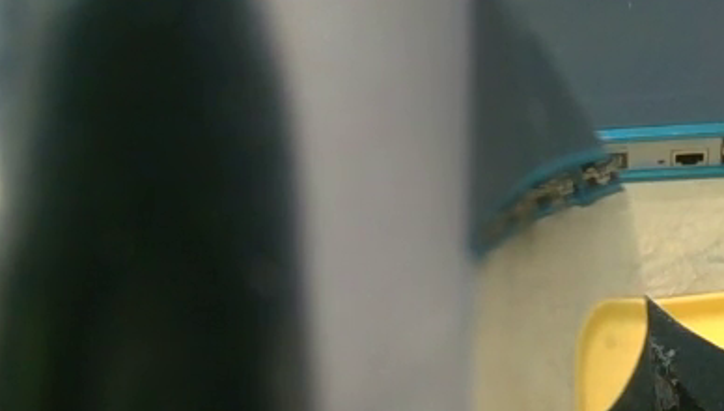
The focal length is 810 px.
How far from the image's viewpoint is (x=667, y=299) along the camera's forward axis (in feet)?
1.090

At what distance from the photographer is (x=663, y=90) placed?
1.138 feet

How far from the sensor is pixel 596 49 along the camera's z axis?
1.209ft

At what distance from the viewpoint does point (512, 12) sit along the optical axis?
0.397 meters

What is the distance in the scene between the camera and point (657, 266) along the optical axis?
35.3cm

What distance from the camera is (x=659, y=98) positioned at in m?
0.346

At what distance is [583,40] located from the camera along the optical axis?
37.4 centimetres

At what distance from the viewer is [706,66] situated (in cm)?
34.6
